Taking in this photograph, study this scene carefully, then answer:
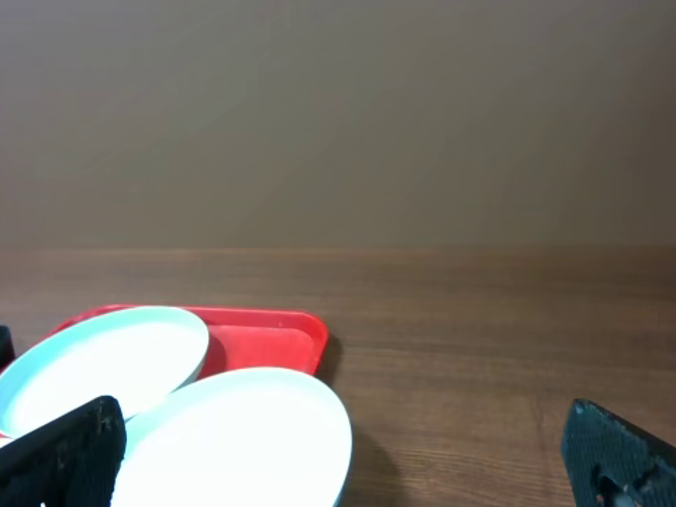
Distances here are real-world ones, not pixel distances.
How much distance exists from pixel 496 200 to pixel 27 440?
572 millimetres

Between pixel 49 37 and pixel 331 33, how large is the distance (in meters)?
0.386

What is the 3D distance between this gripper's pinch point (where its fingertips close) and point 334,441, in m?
0.217

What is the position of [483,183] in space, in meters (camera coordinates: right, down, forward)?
(0.183, -0.088, 0.572)

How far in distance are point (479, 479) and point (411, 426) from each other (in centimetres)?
6.1

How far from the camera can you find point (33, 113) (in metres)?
0.665

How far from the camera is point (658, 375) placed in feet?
1.176

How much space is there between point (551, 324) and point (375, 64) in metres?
0.349

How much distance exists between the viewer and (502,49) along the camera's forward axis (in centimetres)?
50.2

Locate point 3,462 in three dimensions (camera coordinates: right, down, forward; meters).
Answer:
(-0.048, 0.030, 0.065)

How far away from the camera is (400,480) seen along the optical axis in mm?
294

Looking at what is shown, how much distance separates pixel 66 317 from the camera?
536 millimetres

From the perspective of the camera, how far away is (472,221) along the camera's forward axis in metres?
0.596

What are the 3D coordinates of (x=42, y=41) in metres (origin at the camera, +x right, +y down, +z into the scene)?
(-0.397, -0.286, 0.613)

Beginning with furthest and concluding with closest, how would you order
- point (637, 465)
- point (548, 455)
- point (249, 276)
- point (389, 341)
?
point (249, 276) → point (389, 341) → point (548, 455) → point (637, 465)

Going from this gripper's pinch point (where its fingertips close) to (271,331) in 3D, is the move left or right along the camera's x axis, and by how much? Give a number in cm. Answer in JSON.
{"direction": "left", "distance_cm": 6.9}

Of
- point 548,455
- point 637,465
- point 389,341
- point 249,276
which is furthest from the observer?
point 249,276

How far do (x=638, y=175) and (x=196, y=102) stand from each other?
21.97 inches

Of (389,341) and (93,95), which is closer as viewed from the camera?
(389,341)

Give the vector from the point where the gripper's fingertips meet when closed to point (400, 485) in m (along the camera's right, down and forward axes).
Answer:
(0.039, 0.114, 0.196)

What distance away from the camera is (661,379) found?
0.353 meters

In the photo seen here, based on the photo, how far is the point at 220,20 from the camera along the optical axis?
0.553 meters

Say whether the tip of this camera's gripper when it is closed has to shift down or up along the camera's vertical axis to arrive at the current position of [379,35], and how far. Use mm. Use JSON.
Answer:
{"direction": "up", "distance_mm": 285}

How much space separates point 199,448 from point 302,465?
0.262 feet

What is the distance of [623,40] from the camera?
1.560 feet

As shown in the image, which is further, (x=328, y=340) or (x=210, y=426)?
(x=328, y=340)

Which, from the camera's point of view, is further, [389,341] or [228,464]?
[389,341]
